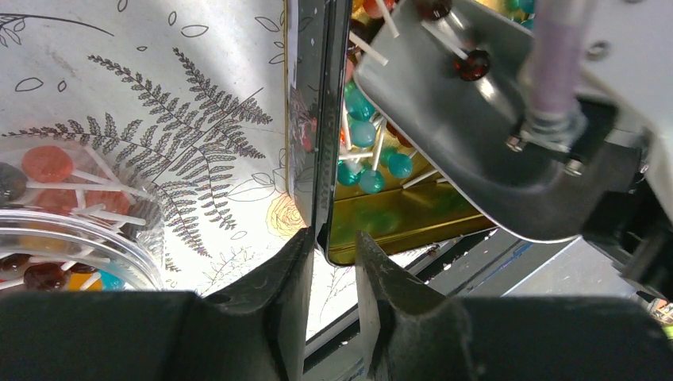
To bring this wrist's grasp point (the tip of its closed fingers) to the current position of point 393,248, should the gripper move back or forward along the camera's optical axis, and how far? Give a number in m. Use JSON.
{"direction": "forward", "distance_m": 0.029}

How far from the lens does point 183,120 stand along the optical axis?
14.6 cm

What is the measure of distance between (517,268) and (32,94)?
0.400m

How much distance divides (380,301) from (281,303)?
0.069ft

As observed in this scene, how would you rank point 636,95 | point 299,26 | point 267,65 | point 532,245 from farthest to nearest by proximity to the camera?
point 532,245 > point 267,65 > point 299,26 > point 636,95

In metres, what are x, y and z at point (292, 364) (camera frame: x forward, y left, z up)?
(0.083, 0.011, -0.041)

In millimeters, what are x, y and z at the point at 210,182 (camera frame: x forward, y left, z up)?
(167, 63, 5)

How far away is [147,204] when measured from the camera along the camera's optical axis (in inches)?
5.86

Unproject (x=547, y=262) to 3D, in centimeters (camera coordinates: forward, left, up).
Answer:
(38.4, -23.7, -7.7)

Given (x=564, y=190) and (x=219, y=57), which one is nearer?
(x=219, y=57)

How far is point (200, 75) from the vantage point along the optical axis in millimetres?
139

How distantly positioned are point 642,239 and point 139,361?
0.147 metres

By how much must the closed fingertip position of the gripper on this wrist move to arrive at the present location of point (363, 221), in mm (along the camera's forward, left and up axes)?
(34, -16, 4)

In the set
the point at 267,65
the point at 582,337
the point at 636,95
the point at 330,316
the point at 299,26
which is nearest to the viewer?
the point at 582,337

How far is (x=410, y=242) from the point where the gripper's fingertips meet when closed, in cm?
5.3

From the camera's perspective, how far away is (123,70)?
0.128 metres

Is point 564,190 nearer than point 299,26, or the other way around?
point 299,26

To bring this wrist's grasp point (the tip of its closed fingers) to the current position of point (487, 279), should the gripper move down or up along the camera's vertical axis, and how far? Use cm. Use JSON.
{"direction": "down", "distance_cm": 6.7}

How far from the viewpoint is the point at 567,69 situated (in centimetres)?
7.8

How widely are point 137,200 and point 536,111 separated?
151 mm

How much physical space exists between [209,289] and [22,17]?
151 mm

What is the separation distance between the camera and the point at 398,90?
16.4 cm

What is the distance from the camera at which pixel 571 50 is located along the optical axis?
0.074m

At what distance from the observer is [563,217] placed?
0.167 m

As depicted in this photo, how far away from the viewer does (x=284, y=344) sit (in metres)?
0.070

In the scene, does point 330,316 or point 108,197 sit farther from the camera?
point 330,316

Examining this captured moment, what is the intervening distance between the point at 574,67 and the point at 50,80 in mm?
163
